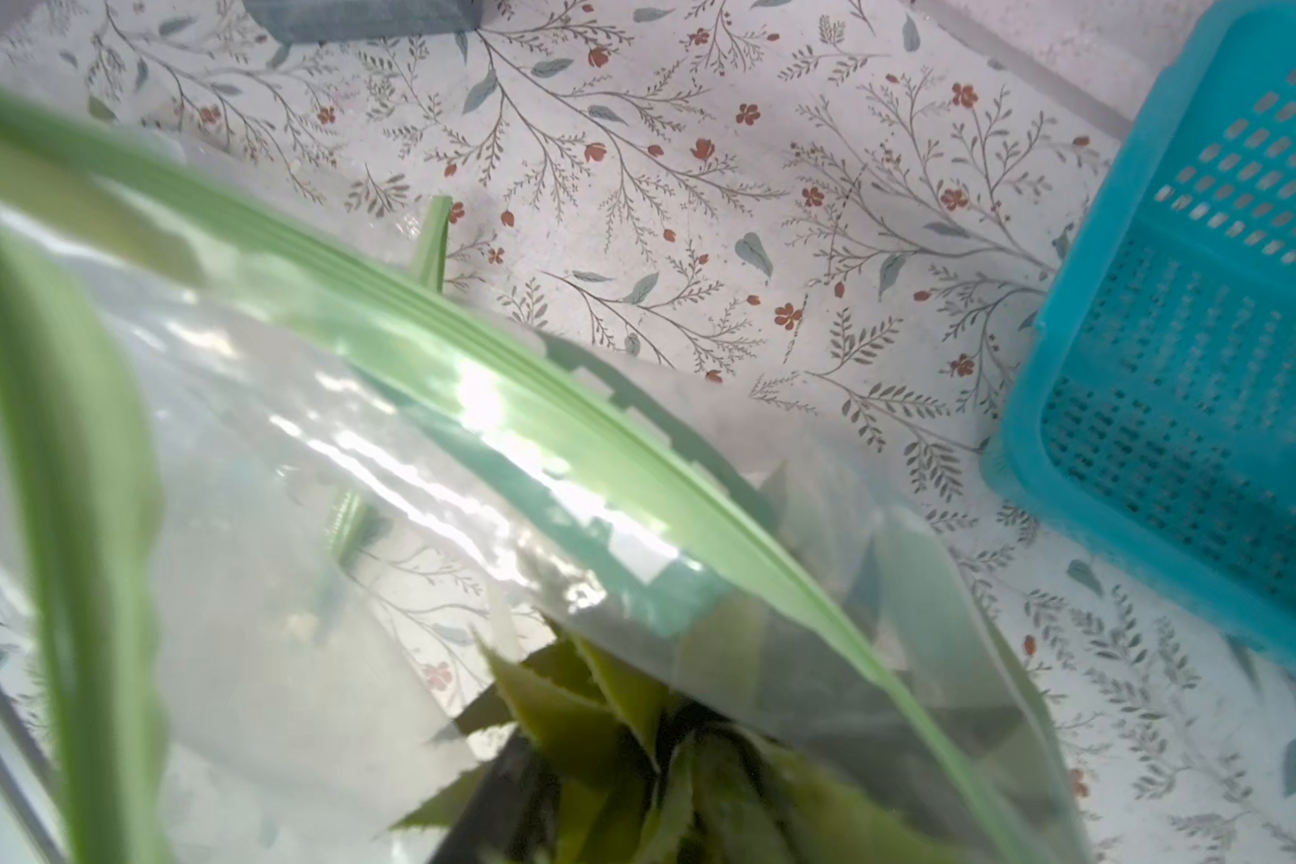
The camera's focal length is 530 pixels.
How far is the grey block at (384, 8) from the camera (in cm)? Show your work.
Actual size ≈ 16.4 cm
Edge pixels: (246, 8), (480, 8)
Apparent size = 480 - 246 = 234 px
Distance = focal length · actual size / apparent size = 530 · 16.4 / 234 = 37.1 cm
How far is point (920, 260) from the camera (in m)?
0.342
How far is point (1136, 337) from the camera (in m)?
0.321
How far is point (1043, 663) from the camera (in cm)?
28.7
